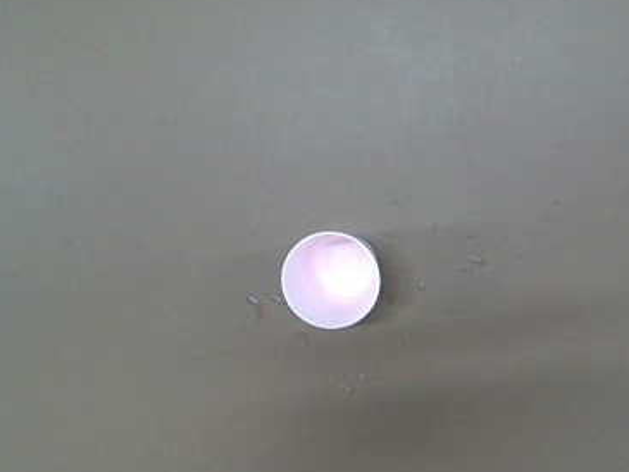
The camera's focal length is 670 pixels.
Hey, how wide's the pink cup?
0.082m.
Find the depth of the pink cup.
0.578m.
